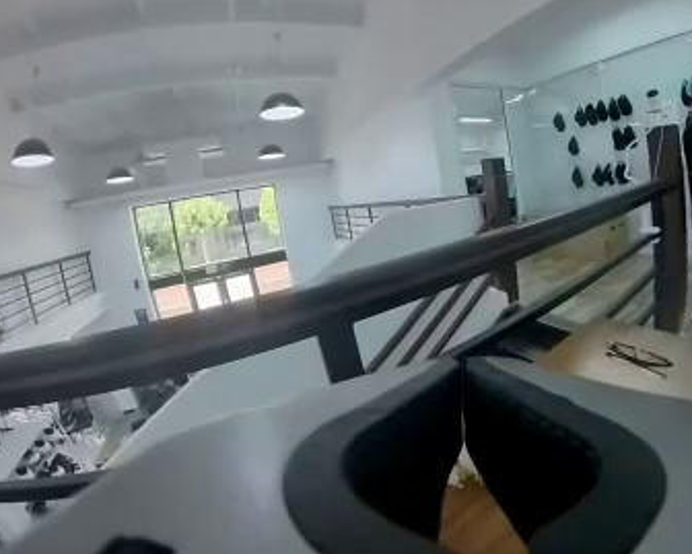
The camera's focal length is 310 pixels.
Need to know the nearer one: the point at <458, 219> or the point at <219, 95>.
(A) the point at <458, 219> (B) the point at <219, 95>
(A) the point at <458, 219>
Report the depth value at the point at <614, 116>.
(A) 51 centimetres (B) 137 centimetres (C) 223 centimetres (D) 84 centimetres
(C) 223 centimetres
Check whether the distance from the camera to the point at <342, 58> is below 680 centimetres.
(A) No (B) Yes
(B) Yes
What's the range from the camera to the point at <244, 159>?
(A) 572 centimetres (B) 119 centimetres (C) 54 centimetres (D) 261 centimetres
(A) 572 centimetres
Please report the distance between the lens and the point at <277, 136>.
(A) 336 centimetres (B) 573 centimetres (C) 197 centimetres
(B) 573 centimetres
